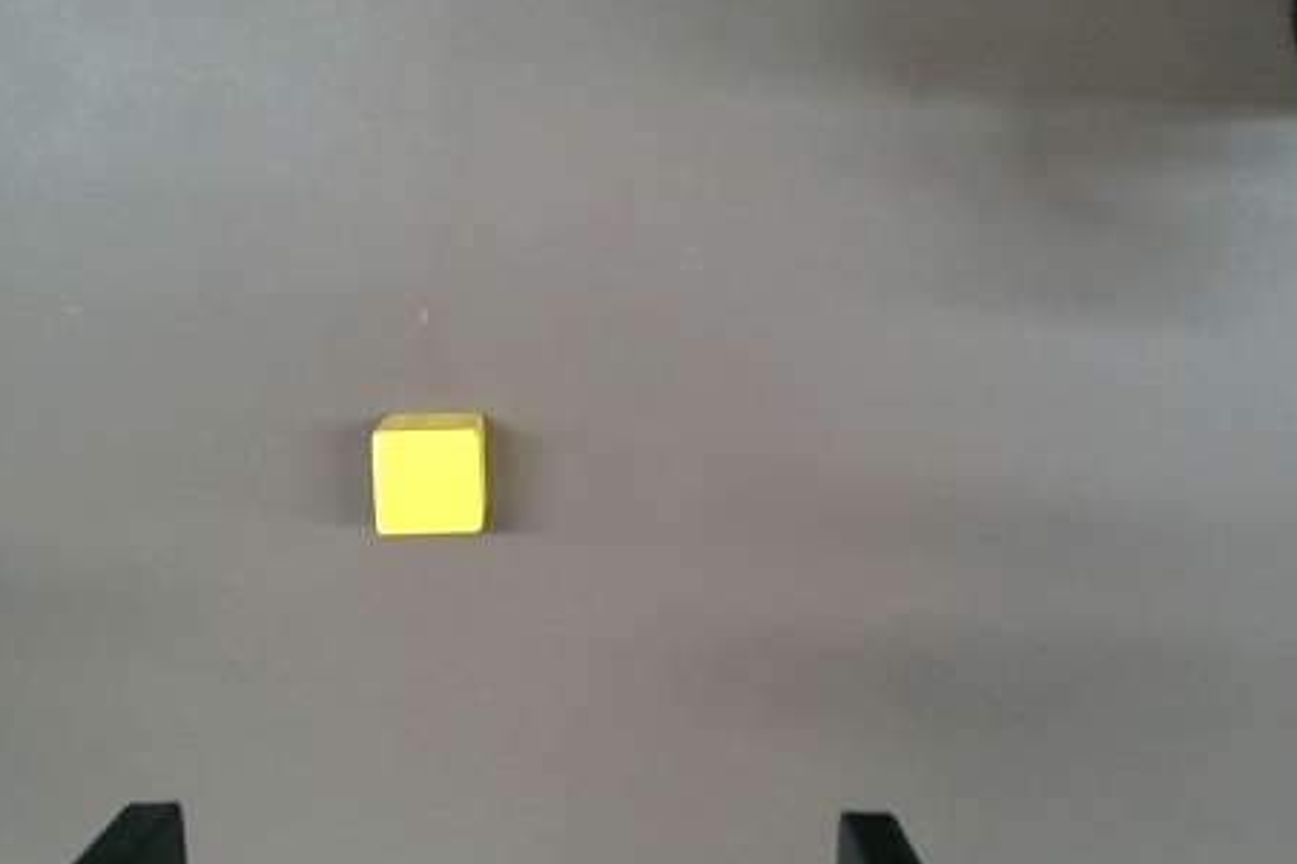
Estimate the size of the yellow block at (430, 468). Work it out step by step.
Physical span ≈ 5.5 cm
Edges: (430, 414), (430, 532)
Span in the image = 532 − 414 = 118 px
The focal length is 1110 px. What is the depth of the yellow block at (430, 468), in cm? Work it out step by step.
Distance = focal length × physical span / span in the image = 1110 × 5.5 / 118 = 51.7 cm
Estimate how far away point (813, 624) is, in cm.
58.4
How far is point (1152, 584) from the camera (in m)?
0.582
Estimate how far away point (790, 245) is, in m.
0.548
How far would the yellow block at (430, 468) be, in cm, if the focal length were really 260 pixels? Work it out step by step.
Distance = focal length × physical span / span in the image = 260 × 5.5 / 118 = 12.1 cm
